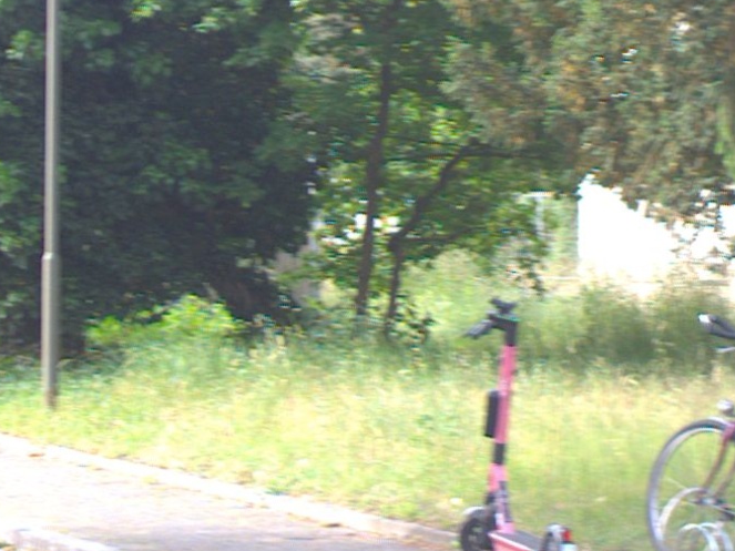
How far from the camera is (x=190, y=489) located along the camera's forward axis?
2220 cm

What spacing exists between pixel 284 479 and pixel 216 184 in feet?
28.0

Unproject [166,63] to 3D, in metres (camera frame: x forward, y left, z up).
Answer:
(29.79, 1.57, 1.66)

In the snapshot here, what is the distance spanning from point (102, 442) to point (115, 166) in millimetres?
5253

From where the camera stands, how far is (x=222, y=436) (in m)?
23.8

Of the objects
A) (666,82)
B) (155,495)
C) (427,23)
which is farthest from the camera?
(427,23)

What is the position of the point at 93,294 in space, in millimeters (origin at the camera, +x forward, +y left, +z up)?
(30576, 2205, -153)

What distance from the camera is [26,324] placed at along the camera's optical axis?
3313 cm

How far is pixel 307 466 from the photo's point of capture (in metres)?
21.9

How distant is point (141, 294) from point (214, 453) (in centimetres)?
745

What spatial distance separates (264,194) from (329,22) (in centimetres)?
300

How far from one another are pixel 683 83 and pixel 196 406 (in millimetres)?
4048

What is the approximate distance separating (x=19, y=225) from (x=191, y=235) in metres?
1.59

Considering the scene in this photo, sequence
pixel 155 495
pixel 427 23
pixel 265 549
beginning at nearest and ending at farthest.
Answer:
pixel 265 549 → pixel 155 495 → pixel 427 23

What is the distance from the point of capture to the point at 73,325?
3286cm

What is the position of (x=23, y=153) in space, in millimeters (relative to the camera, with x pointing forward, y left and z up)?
(29759, 2699, 950)

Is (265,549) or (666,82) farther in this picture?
(666,82)

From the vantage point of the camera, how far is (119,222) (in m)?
30.2

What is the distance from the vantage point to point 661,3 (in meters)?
22.6

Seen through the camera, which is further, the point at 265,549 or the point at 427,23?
the point at 427,23

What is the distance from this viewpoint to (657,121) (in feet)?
85.9

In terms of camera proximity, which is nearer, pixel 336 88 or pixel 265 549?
pixel 265 549

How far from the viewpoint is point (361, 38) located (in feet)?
106
